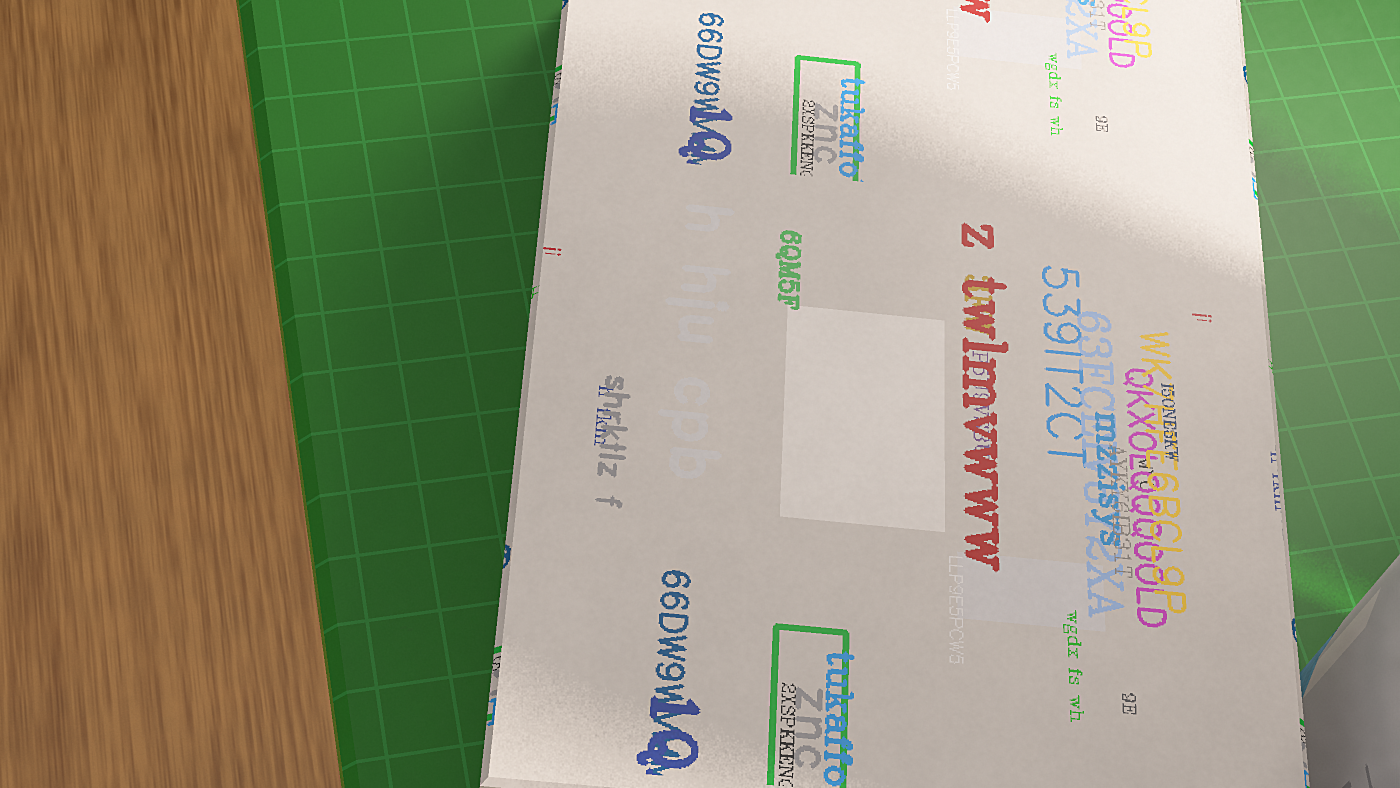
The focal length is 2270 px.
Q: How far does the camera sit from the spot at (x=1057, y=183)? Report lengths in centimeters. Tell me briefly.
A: That's 28.6 cm.
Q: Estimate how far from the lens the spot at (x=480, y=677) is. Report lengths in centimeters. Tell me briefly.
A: Its depth is about 31.7 cm.
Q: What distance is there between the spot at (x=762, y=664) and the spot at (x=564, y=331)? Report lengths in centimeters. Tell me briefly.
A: Approximately 4.7 cm.
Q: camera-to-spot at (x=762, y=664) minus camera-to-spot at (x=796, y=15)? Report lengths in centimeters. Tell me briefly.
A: Approximately -4.6 cm.
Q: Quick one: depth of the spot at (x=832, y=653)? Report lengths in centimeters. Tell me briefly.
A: The spot at (x=832, y=653) sits about 25.0 cm away.
